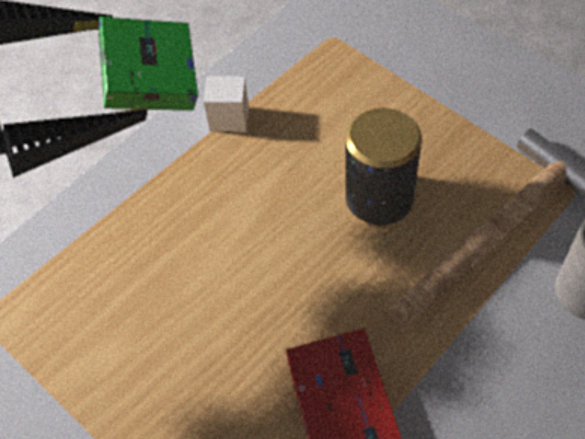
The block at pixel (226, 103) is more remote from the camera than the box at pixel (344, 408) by 16.4cm.
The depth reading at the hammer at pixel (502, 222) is 79.2cm.
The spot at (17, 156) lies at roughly 64.0cm from the camera.
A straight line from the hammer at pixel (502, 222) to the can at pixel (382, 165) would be 15.2cm long.
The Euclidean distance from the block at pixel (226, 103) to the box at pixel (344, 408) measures 35.4cm.
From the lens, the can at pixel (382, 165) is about 73.7cm away.
